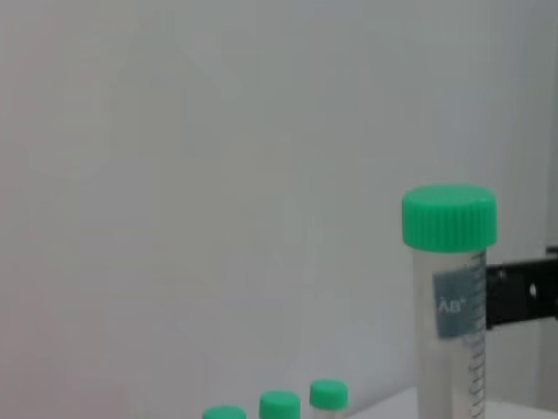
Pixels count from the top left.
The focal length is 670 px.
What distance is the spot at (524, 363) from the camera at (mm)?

1070 millimeters

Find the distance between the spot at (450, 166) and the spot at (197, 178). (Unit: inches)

17.3 inches

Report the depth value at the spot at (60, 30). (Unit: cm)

42.2 centimeters

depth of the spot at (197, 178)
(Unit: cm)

52.0 centimeters

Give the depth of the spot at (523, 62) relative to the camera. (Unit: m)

1.005 meters

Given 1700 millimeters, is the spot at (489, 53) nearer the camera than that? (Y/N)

Y

